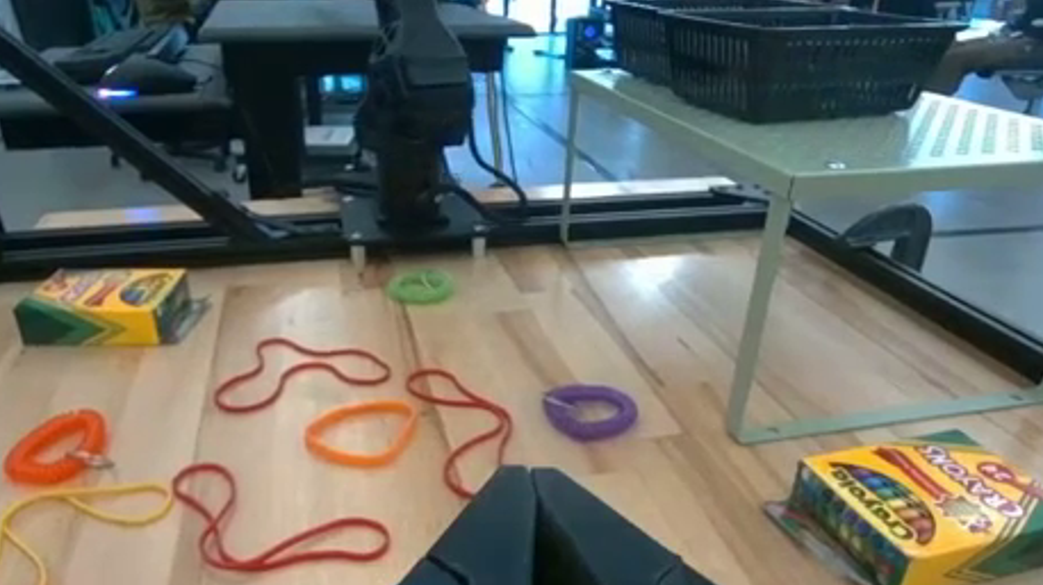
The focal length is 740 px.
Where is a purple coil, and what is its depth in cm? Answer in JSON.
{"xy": [579, 394], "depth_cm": 45.3}
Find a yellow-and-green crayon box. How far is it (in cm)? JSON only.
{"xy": [939, 515], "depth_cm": 32.5}
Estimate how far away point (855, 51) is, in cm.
43.7
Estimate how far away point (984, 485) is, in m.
0.341
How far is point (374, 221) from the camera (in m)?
0.664
